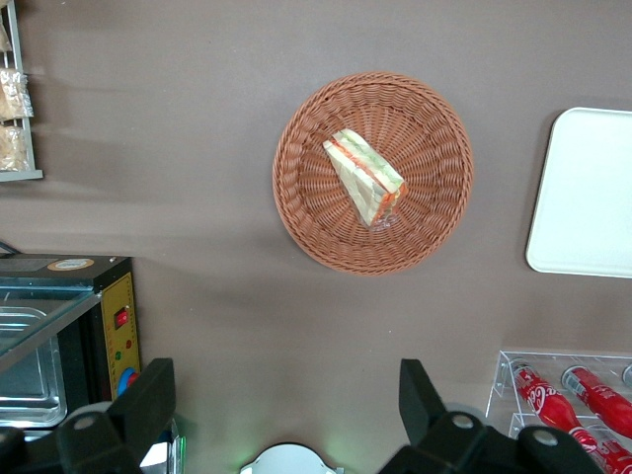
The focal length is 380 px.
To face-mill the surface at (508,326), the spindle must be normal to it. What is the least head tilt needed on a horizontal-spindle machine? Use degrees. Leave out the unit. 90
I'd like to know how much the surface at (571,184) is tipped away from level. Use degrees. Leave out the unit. 2
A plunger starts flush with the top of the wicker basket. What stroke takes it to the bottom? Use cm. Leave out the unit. 4
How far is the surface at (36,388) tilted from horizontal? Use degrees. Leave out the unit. 2
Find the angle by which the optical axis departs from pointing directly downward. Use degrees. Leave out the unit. 12
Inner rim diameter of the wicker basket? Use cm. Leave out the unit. 28
